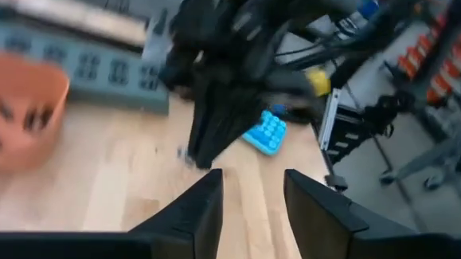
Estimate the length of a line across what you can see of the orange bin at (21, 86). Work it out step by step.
Actual size: about 15.4 cm
Opposite edges: (21, 57), (21, 170)
Apparent size = 170 - 57 = 113 px
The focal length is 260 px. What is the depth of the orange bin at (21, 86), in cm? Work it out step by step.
Distance = focal length * actual size / apparent size = 260 * 15.4 / 113 = 35.4 cm
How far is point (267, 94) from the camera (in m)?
0.23
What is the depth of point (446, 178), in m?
2.43
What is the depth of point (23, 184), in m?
0.33
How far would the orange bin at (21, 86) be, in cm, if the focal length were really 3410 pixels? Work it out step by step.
Distance = focal length * actual size / apparent size = 3410 * 15.4 / 113 = 464.7 cm
